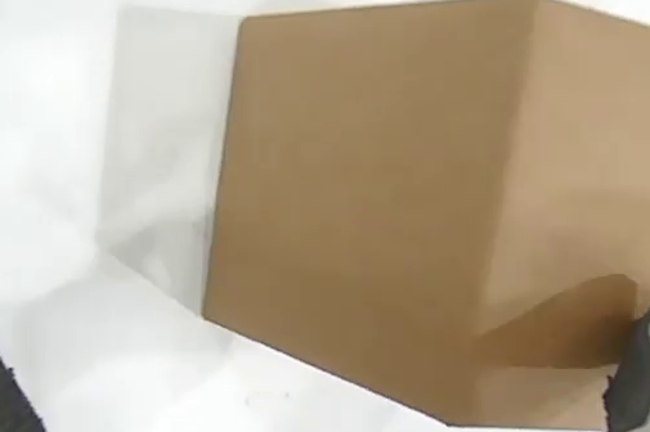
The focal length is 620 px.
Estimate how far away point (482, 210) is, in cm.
11.4
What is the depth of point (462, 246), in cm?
11.7
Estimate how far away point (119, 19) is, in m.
0.135
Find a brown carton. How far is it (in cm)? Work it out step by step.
Pixel: (456, 197)
Endpoints: (447, 420), (568, 4)
Apparent span = √((568 - 447)² + (420 - 4)²) = 433 px
Real span ≈ 8.1 cm
Depth = focal length · real span / apparent span = 620 · 8.1 / 433 = 11.6 cm
